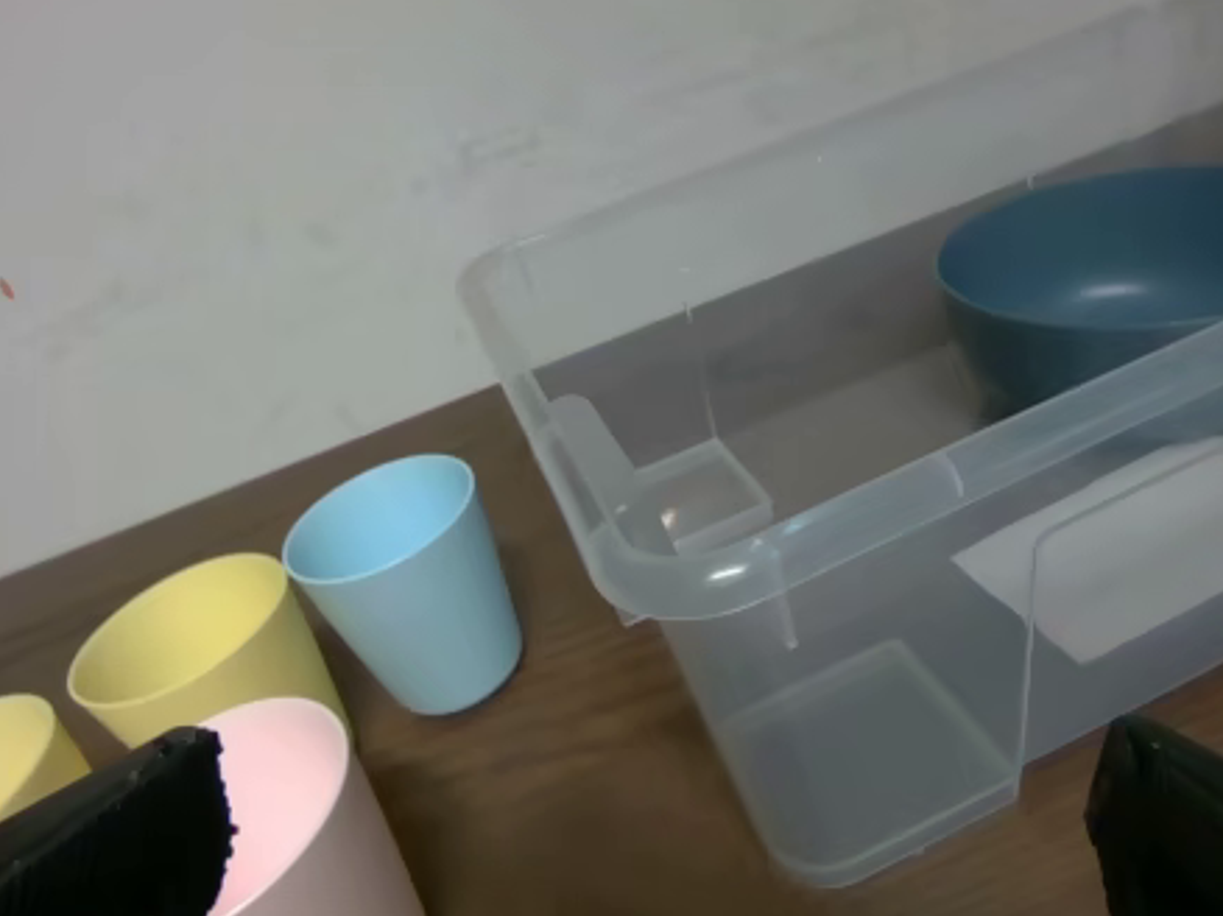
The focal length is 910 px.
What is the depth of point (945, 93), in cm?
43.8
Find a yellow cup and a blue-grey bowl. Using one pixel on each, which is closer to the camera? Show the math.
Yellow cup: pixel (191, 629), depth ≈ 34.6 cm
Blue-grey bowl: pixel (1126, 255), depth ≈ 45.0 cm
Depths: 34.6 < 45.0
Closer to the camera: yellow cup
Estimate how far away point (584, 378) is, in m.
0.441
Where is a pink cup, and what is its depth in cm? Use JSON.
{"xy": [319, 892], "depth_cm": 21.9}
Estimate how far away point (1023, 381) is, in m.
0.364
